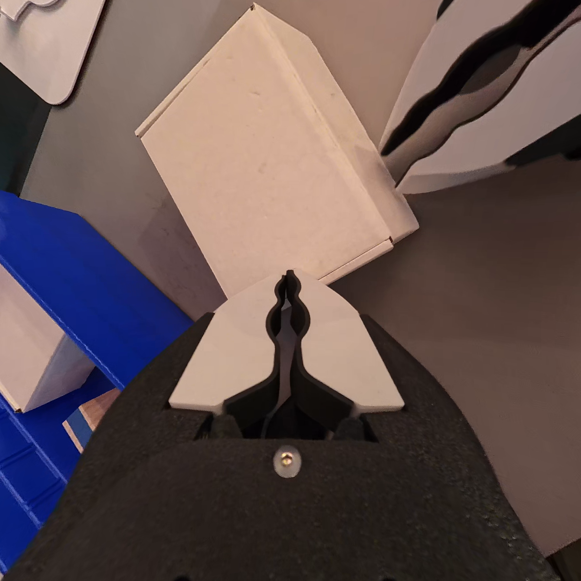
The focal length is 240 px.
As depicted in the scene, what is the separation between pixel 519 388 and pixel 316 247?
0.540ft

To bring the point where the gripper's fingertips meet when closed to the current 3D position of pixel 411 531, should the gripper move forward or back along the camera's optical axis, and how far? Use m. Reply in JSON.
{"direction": "back", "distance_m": 0.103}

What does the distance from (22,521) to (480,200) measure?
426 mm

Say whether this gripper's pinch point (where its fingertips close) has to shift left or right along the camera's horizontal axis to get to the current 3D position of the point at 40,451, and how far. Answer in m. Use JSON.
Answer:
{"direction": "left", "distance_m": 0.243}

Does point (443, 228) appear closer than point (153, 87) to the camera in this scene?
Yes

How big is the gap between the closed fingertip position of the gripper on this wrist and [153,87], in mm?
227

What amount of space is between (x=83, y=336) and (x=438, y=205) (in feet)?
0.76

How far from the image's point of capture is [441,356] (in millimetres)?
173

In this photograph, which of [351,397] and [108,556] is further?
[351,397]

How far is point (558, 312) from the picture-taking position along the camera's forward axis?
0.496ft

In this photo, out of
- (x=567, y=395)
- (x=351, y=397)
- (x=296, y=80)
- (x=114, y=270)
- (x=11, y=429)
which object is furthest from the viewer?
(x=11, y=429)

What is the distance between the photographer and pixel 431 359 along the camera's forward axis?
17.5 centimetres

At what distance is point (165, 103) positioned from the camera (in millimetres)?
156

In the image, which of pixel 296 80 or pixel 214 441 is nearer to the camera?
pixel 214 441

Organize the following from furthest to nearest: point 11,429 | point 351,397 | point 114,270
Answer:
1. point 11,429
2. point 114,270
3. point 351,397

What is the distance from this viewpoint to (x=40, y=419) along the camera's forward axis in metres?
0.26

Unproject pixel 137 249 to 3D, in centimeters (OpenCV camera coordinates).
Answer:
(-15.3, -4.1, 24.4)

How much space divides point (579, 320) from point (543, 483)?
11.1 cm

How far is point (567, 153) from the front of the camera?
14.0cm

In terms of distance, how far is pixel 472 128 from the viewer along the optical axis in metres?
0.10

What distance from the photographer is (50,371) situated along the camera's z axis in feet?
0.73

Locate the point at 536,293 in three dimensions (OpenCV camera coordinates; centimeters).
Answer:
(15.5, 0.2, 15.3)

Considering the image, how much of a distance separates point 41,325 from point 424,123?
1.117ft

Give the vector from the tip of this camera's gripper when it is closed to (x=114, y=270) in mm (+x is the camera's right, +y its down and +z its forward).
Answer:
(-154, -9, 70)

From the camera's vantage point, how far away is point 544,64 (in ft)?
0.28

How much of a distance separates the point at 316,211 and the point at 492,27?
0.308 feet

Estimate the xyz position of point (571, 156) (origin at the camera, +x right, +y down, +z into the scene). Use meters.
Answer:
(0.160, -0.076, 0.139)
